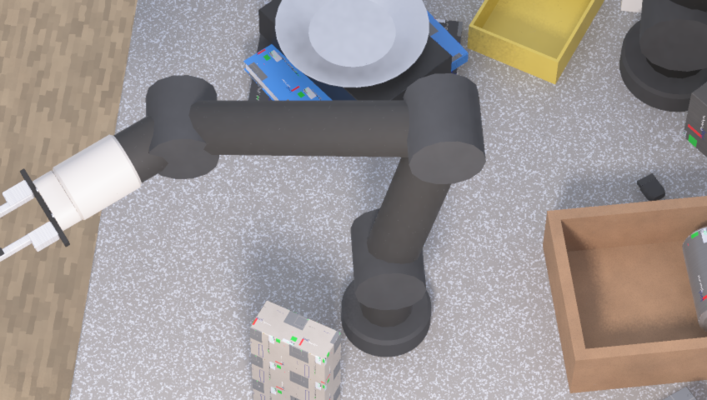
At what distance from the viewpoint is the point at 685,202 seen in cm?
295.5

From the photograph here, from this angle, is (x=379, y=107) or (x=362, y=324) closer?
(x=379, y=107)

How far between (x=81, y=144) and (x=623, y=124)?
118.9cm

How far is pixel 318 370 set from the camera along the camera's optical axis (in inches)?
108.07

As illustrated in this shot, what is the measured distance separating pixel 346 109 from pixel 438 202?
0.142 meters

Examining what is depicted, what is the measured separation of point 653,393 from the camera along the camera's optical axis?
9.520ft

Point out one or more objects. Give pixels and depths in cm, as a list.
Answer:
- plate [352,38]: 307.4 cm

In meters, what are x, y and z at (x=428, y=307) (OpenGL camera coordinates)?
(0.086, -0.123, -2.923)

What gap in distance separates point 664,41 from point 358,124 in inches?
20.67

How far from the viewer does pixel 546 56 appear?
3106 mm

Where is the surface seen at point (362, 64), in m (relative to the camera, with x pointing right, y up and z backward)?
(0.010, 0.162, -3.053)

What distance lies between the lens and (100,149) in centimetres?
276.7

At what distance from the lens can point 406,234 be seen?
274.5 centimetres

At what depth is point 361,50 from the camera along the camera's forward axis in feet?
10.053

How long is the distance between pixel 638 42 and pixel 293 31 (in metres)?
0.426

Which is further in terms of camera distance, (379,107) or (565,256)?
(565,256)

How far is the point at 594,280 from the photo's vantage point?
298.1 centimetres
